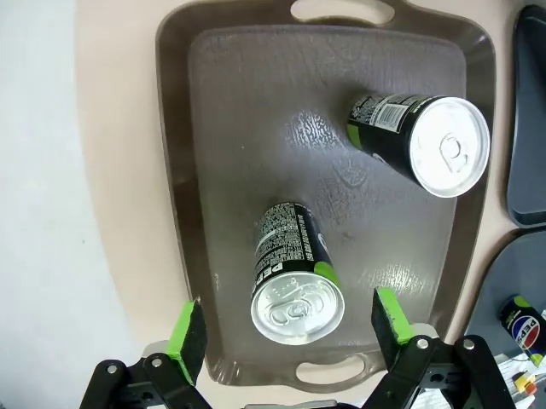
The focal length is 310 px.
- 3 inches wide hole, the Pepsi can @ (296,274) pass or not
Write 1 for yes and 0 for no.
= 1
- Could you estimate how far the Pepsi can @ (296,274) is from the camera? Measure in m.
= 0.155
